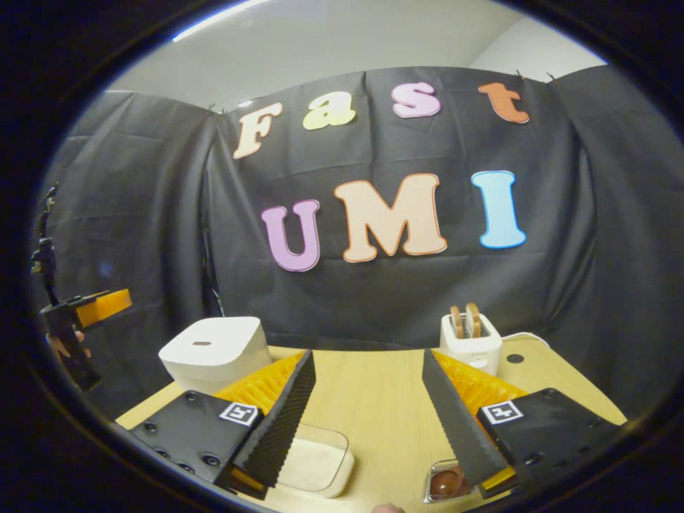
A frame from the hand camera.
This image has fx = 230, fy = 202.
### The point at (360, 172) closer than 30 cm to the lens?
No.

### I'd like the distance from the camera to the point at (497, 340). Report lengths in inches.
Around 14.3 in.

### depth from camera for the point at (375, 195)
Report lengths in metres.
Around 0.757 m.

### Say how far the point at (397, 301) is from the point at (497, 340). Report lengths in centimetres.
Around 42.7 cm.

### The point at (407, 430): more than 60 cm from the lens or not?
No.

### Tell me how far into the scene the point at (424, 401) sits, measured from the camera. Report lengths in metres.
Around 0.396 m.

